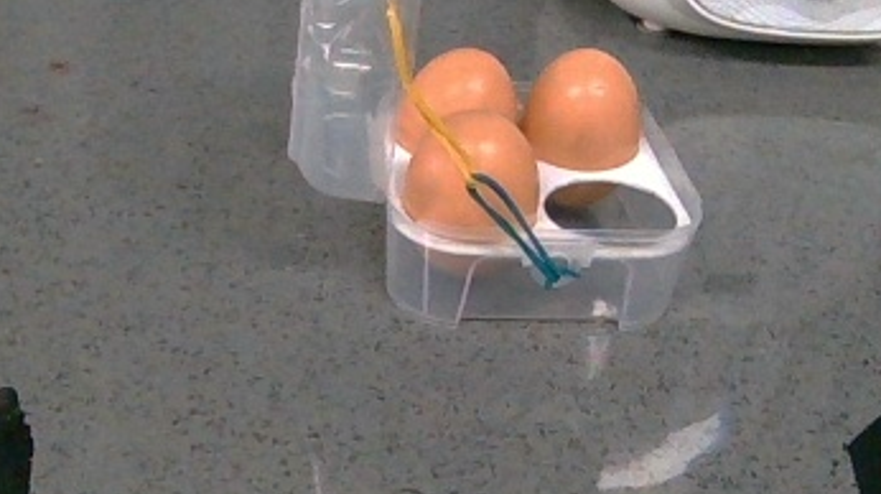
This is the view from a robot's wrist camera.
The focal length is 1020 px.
**Should you shift left or right to be lined up with the egg located at x=464, y=82?**
right

**how far do the fingers have to go forward to get to the egg located at x=464, y=82
Give it in centimetres. Digits only.**
23.8

